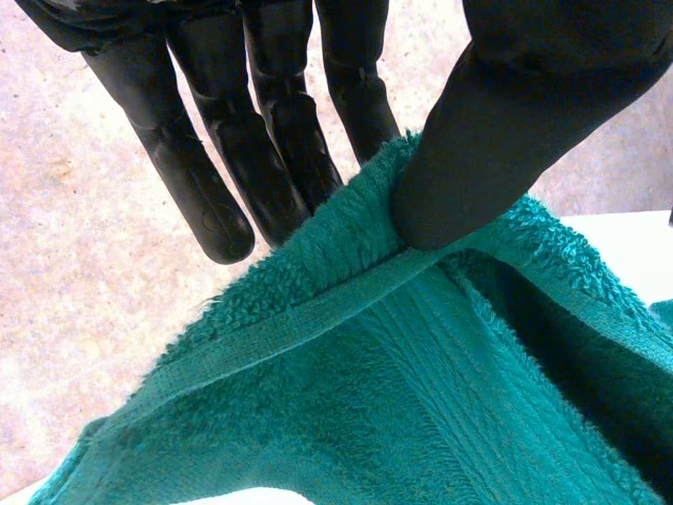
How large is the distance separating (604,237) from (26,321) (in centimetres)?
94.5

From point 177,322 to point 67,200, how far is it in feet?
0.801

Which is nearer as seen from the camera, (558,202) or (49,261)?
(49,261)

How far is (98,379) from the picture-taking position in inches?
24.76

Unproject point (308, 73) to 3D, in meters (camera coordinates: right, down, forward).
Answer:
(-0.052, -0.331, 0.745)

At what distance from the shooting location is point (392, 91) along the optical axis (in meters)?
0.815

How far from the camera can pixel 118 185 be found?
0.631 m

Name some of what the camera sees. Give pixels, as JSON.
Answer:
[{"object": "towel", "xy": [369, 400]}]

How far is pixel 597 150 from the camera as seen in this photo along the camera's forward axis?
1056 millimetres

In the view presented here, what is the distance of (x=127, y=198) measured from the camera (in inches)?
25.06

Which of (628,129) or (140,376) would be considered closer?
(140,376)

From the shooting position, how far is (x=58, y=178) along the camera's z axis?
0.600 metres

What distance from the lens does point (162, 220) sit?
0.657m

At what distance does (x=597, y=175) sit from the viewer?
41.69 inches

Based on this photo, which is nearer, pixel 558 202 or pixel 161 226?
pixel 161 226

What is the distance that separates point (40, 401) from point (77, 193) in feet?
1.022

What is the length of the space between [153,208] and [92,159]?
0.110m

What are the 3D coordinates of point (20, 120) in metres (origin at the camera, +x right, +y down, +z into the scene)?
(-0.449, -0.192, 0.580)
